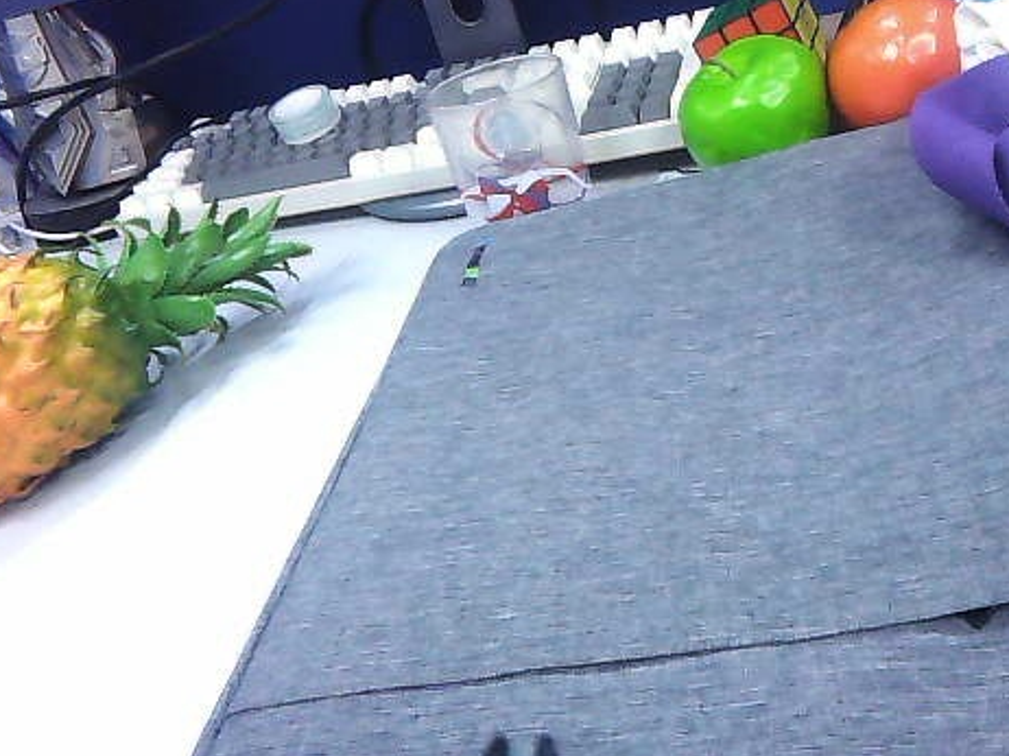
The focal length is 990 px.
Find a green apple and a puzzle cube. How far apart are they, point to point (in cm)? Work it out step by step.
Green apple: at (752, 99), depth ≈ 51.7 cm
Puzzle cube: at (756, 12), depth ≈ 57.9 cm
Difference in the image plane ≈ 6.8 cm
Depth difference = 57.9 − 51.7 = 6.2 cm
Total distance = √(difference in the image plane² + depth difference²) = √(6.8² + 6.2²) = 9.2 cm
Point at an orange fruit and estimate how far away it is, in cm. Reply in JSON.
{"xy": [896, 57], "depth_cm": 49.4}
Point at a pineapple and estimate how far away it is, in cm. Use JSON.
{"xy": [1, 372], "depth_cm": 43.1}
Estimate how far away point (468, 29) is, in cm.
73.3
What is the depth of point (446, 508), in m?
0.349
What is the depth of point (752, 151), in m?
0.523
